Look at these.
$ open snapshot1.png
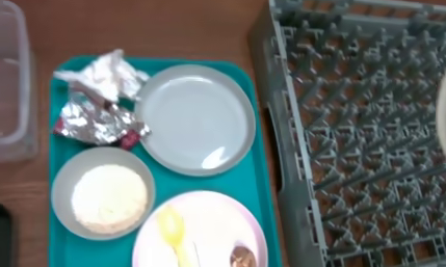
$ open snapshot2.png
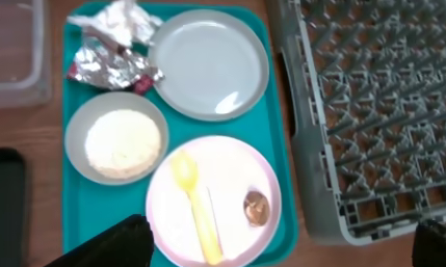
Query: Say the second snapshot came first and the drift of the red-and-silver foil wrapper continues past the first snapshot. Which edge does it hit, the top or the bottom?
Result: The bottom.
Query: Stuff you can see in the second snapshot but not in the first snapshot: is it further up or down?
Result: Down.
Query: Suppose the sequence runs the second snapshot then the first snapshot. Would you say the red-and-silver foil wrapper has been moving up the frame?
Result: No.
